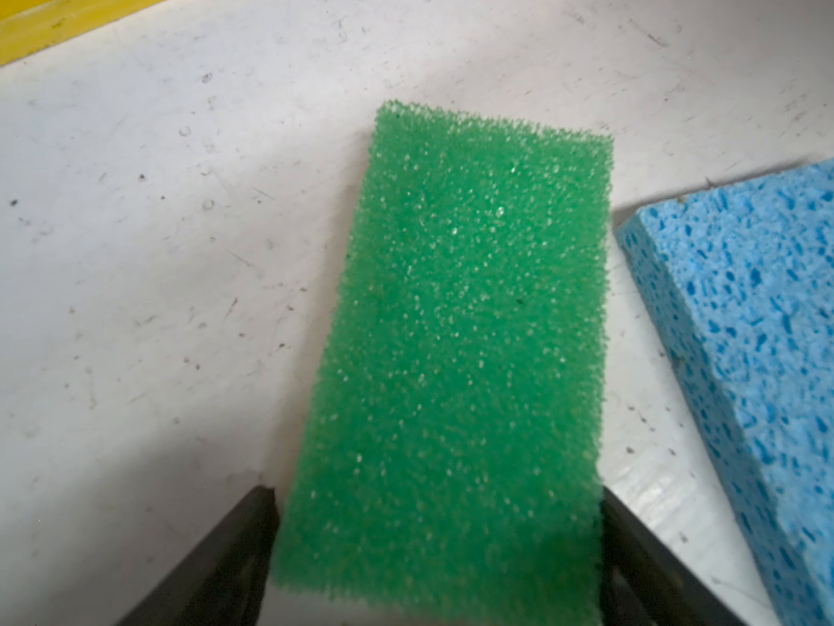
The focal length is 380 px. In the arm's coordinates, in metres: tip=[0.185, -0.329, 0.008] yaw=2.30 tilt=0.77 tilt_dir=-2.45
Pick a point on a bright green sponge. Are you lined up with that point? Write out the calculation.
Bright green sponge: pixel (469, 335)
Spot straight below the gripper: (424, 506)
Gap right in the picture: about 0.010 m
Gap up in the picture: about 0.037 m
Picture right, in the arm's axes = (cos(yaw), sin(yaw)) = (cos(2.30), sin(2.30)) = (-0.666, 0.746)
Picture up, in the arm's axes = (-sin(yaw), cos(yaw)) = (-0.746, -0.666)
Move = gap right * picture right + gap up * picture up = 0.010 * (-0.666, 0.746) + 0.037 * (-0.746, -0.666) = (-0.034, -0.017) m
New position = tip + move = (0.185, -0.329) + (-0.034, -0.017) = (0.151, -0.346) m
Length of the move = sqrt((-0.034)^2 + (-0.017)^2) = 0.038 m
Lined up (within 0.02 m)? 0.038 >= 0.02, so no
